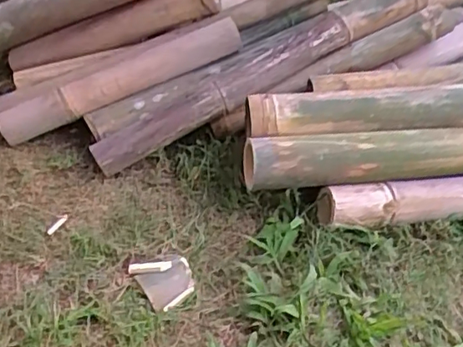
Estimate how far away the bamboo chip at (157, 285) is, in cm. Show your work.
Edges: (127, 273), (192, 273)
True size ≈ 8.3 cm
Apparent size = 192 − 127 = 65 px
Focal length ≈ 560 px
Depth = focal length × true size ÷ apparent size = 560 × 8.3 ÷ 65 = 71.5 cm
